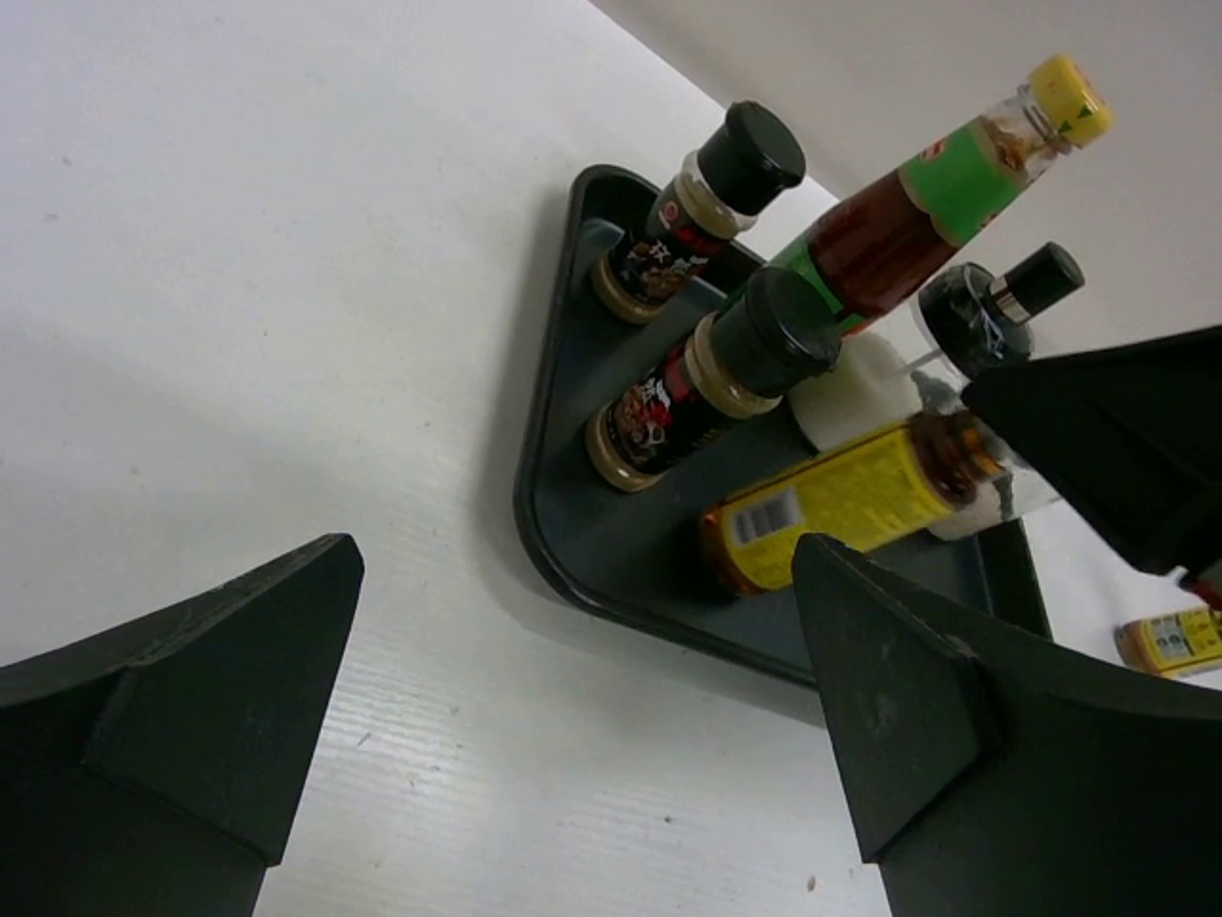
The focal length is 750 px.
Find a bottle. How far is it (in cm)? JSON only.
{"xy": [728, 180], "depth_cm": 29.6}
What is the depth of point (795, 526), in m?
0.278
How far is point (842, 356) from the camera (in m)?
0.381
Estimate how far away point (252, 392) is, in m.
0.238
